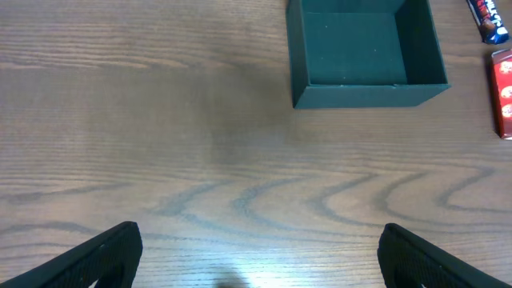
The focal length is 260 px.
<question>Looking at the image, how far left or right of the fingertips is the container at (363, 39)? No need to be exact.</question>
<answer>It's 182 millimeters right.</answer>
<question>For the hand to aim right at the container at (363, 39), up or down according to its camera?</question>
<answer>Up, in the image.</answer>
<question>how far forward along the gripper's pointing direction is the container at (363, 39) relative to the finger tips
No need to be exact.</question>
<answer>The container at (363, 39): 406 millimeters.</answer>
